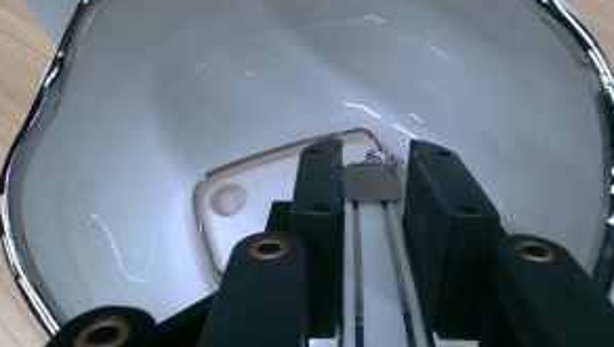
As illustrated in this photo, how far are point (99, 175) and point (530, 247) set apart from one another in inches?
4.23

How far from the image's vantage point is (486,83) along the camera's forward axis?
0.376ft

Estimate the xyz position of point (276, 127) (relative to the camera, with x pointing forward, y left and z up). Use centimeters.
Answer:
(16.2, 1.0, 1.6)

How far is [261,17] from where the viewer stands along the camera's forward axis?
5.30 inches

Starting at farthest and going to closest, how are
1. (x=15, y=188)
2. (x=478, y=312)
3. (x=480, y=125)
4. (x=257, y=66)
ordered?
(x=257, y=66)
(x=480, y=125)
(x=15, y=188)
(x=478, y=312)

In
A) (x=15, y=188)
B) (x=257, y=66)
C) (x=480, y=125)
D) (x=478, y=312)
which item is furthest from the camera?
(x=257, y=66)

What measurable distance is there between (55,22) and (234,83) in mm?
84

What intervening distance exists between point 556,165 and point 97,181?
115 millimetres

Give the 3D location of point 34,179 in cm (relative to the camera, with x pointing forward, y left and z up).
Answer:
(10.7, 6.1, -0.1)

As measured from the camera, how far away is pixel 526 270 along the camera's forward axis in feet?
0.210

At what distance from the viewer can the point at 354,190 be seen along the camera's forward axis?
0.125 metres

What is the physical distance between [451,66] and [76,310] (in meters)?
0.110

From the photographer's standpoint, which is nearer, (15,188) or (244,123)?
(15,188)

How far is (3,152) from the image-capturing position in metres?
0.220

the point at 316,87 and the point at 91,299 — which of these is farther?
the point at 316,87

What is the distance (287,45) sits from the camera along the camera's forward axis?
0.146 meters

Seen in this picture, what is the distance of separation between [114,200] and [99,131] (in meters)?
0.020

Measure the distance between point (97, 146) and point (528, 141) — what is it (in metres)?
0.112

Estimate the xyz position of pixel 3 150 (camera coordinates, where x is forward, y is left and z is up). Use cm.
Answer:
(22.0, 14.0, 1.1)

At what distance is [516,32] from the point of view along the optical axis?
0.317 ft

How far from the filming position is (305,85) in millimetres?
156

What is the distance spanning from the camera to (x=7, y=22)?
0.265 m

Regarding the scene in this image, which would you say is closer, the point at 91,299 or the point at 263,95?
the point at 91,299
